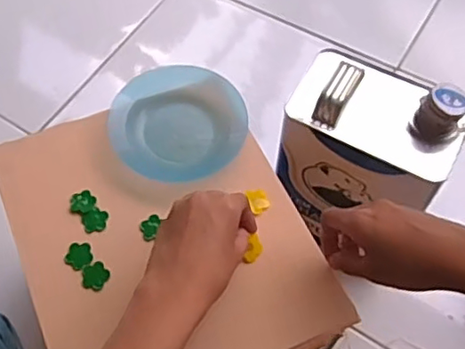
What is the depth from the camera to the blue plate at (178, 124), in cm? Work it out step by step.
Opposite edges: (106, 124), (248, 124)
Real span parallel to the image plane: about 13.8 cm
Apparent span = 248 - 106 = 142 px
Focal length: about 590 px
Distance from the camera = focal length * real span / apparent span = 590 * 13.8 / 142 = 57.3 cm
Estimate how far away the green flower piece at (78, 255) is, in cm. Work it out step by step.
Opposite edges: (64, 257), (93, 257)
Real span parallel to the image plane: about 2.5 cm
Apparent span = 93 - 64 = 29 px
Distance from the camera = focal length * real span / apparent span = 590 * 2.5 / 29 = 50.9 cm
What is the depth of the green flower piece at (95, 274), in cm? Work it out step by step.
Opposite edges: (95, 261), (95, 292)
Real span parallel to the image plane: about 2.7 cm
Apparent span = 292 - 261 = 31 px
Distance from the camera = focal length * real span / apparent span = 590 * 2.7 / 31 = 51.4 cm
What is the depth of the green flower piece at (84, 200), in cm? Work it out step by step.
Opposite edges: (69, 202), (96, 202)
Real span parallel to the image plane: about 2.5 cm
Apparent span = 96 - 69 = 27 px
Distance from the camera = focal length * real span / apparent span = 590 * 2.5 / 27 = 54.6 cm
